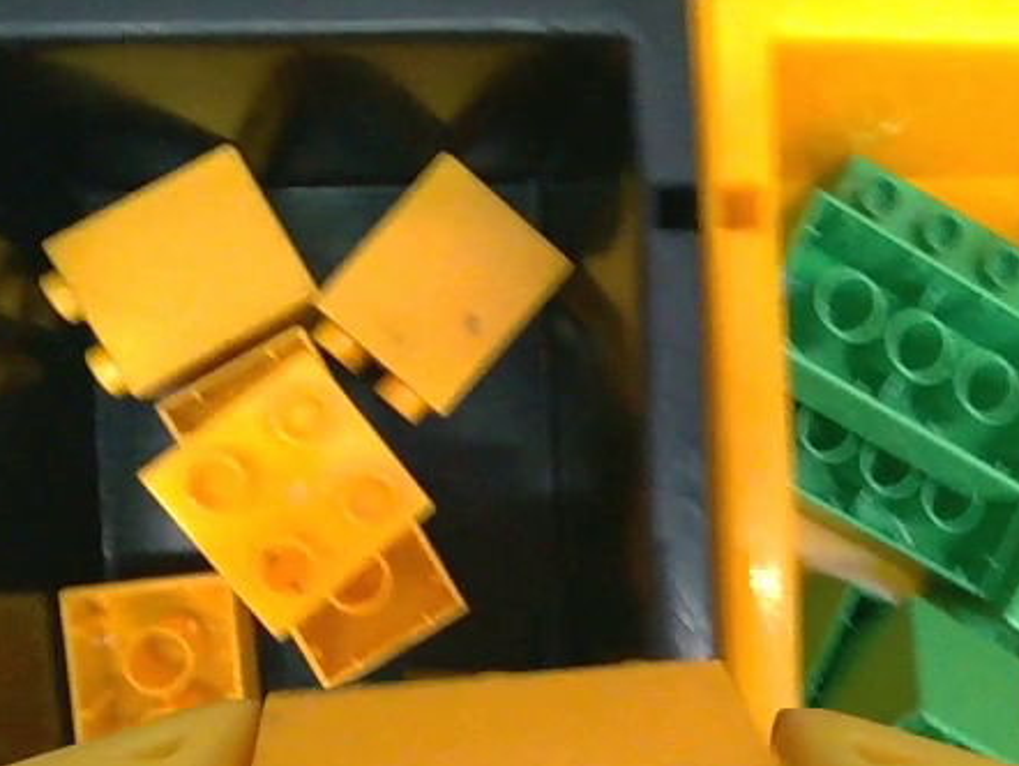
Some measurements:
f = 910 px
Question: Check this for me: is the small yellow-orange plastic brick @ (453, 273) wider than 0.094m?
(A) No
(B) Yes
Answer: A

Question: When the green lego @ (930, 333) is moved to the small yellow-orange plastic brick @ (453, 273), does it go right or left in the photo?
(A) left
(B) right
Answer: A

